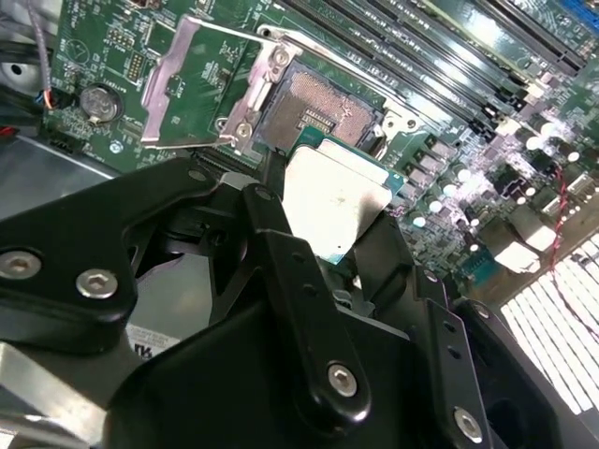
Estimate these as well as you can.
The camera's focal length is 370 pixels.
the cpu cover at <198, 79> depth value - 20.4 centimeters.
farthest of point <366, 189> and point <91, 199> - Point <366, 189>.
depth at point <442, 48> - 18.8 centimeters.
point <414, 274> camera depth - 11.8 centimeters.
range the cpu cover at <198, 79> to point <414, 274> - 15.8 centimeters.
